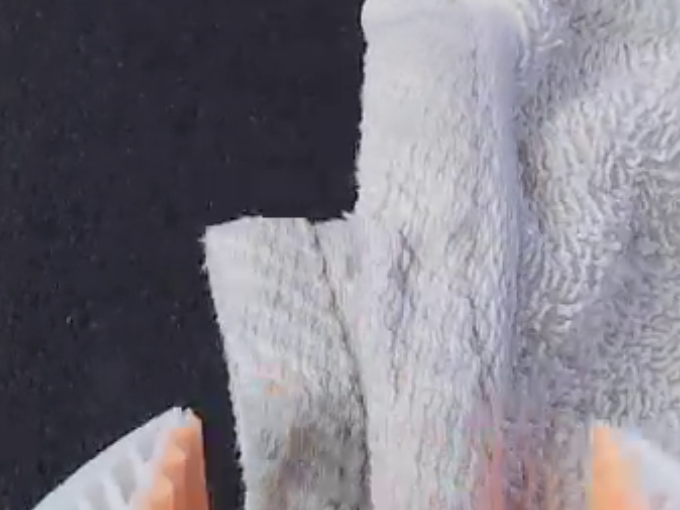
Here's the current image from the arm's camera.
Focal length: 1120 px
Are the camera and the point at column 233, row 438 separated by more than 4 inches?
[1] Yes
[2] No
[1] Yes
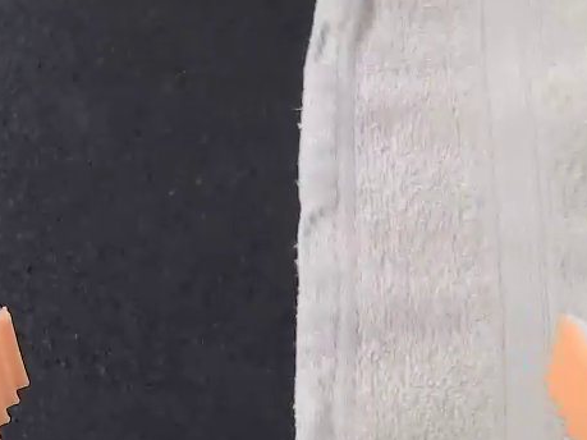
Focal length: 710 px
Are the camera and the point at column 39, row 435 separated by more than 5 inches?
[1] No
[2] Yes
[2] Yes
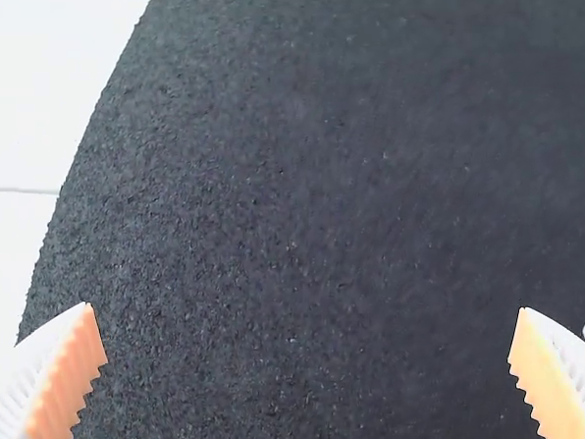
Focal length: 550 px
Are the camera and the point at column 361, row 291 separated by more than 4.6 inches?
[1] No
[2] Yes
[2] Yes
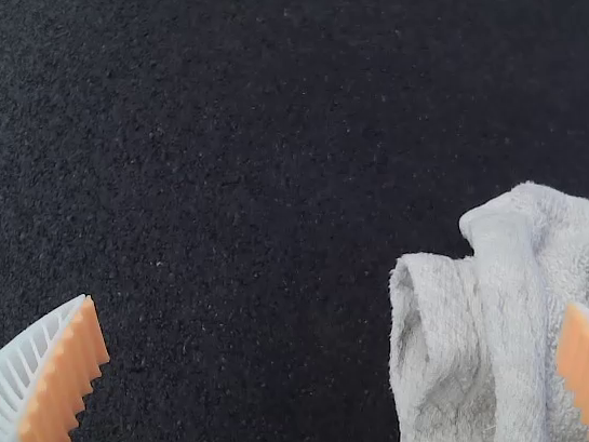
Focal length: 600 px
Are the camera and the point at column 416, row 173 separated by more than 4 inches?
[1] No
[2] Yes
[2] Yes
